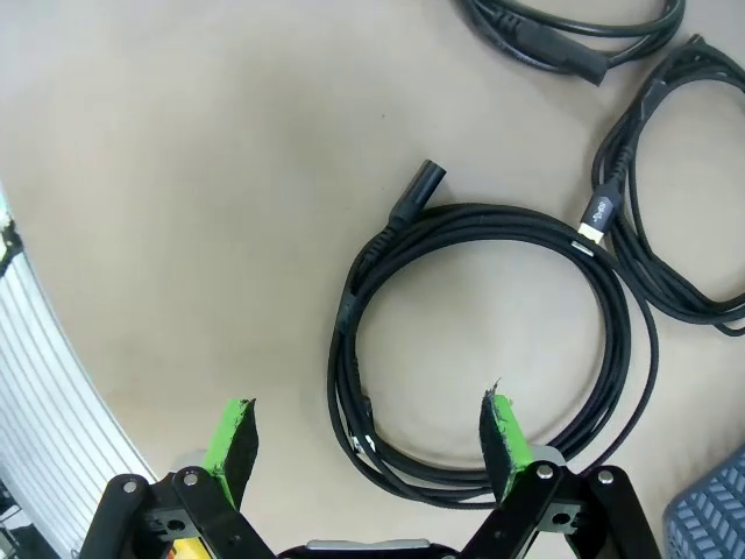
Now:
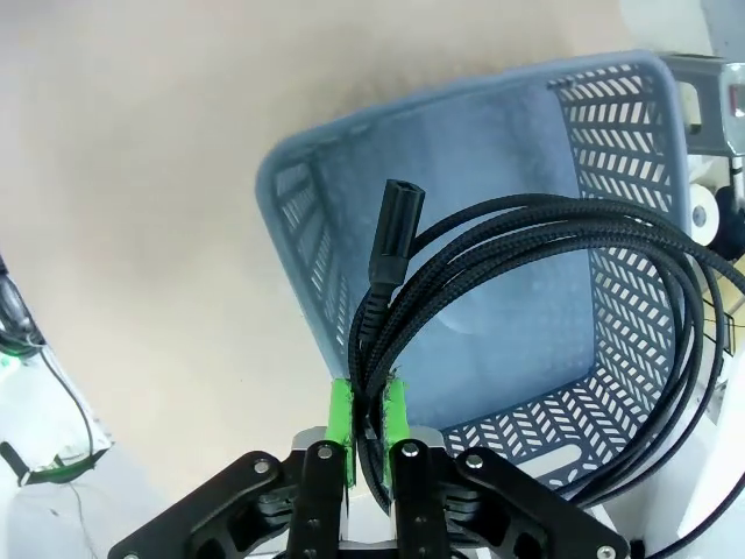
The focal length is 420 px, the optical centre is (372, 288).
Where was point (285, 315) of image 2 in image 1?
out of view
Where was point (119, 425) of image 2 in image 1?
out of view
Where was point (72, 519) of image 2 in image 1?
out of view
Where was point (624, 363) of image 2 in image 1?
out of view
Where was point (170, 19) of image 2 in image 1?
[542, 413]
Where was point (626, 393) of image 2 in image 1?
out of view
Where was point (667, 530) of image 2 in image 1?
out of view
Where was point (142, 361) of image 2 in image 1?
out of view
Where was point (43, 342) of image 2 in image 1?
out of view
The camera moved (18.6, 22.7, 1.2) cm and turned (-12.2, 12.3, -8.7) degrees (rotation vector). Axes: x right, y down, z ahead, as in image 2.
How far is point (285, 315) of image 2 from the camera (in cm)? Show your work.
Match in image 1: out of view, so can't triangulate
Depth by eye ≈ 33.4 cm
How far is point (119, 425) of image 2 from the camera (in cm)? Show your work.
Match in image 1: out of view, so can't triangulate
Depth by eye ≈ 36.9 cm
